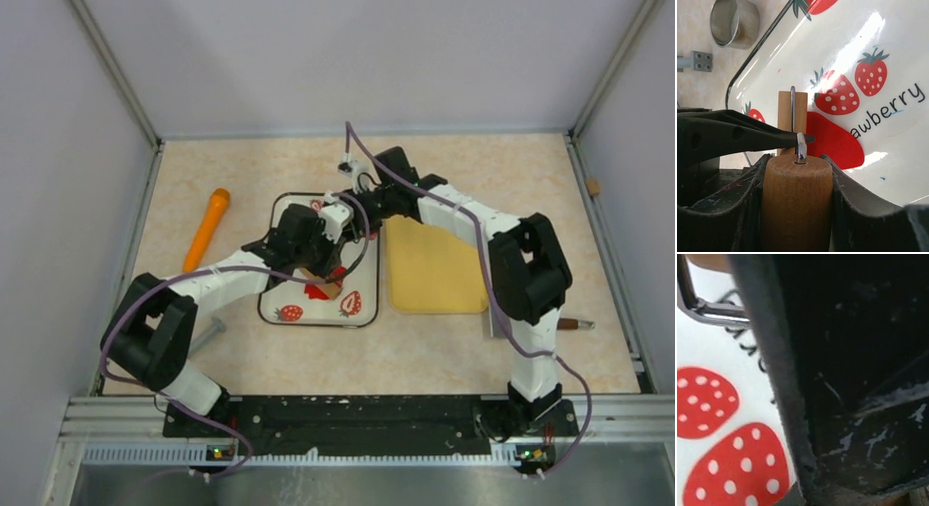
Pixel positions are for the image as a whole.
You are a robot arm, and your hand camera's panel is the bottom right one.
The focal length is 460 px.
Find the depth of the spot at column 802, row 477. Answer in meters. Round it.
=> Maybe 0.08 m.
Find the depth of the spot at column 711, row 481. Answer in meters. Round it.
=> Maybe 0.21 m.
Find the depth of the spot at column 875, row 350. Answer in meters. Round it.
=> Maybe 0.06 m.
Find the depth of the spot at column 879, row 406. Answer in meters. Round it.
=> Maybe 0.06 m.
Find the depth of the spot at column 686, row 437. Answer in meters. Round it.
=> Maybe 0.21 m.
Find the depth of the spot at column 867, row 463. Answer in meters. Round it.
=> Maybe 0.07 m.
